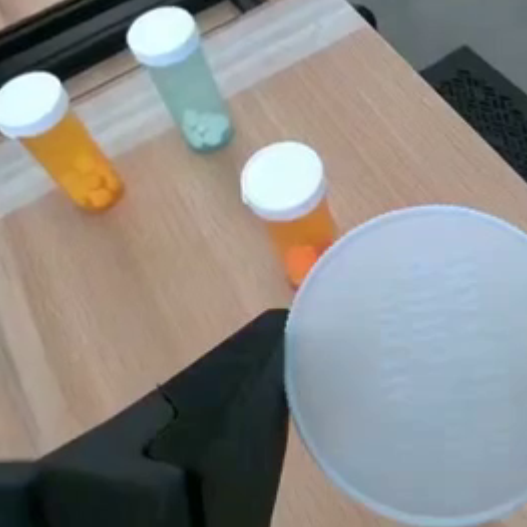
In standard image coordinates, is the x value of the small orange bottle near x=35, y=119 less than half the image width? yes
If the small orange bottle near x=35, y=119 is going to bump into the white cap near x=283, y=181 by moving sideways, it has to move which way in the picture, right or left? right
